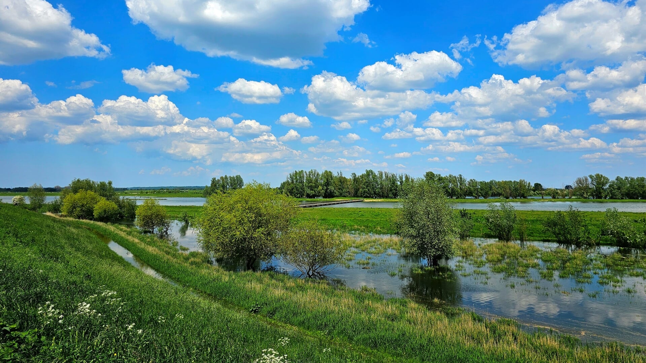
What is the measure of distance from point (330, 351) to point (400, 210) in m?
28.1

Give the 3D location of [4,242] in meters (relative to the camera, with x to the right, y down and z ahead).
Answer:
(-21.29, 4.10, 20.23)

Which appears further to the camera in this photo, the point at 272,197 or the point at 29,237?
the point at 272,197

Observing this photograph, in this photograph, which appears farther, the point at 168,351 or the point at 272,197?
the point at 272,197

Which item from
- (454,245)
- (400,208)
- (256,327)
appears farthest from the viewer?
(400,208)

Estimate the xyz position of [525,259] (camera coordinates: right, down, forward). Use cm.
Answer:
(2324, 900, 3469)

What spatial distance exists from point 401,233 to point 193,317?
27314 millimetres

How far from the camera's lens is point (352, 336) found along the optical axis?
50.6 feet

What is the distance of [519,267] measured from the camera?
104ft

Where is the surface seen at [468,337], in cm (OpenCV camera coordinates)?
(726, 783, 1516)

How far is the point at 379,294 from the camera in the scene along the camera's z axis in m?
23.7

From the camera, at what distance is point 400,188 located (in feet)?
132

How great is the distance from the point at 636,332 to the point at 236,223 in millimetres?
30257

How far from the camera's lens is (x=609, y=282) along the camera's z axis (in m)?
26.2

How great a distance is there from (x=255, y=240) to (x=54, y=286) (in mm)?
19003

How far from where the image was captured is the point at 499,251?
1528 inches

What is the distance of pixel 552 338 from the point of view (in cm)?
1550

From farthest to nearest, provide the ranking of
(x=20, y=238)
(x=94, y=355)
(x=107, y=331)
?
(x=20, y=238)
(x=107, y=331)
(x=94, y=355)

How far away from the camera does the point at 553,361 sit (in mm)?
12867

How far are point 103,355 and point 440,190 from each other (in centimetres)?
3497

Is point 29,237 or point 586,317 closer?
point 586,317

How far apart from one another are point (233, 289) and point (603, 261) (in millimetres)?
38928

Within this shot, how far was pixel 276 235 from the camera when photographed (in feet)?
107
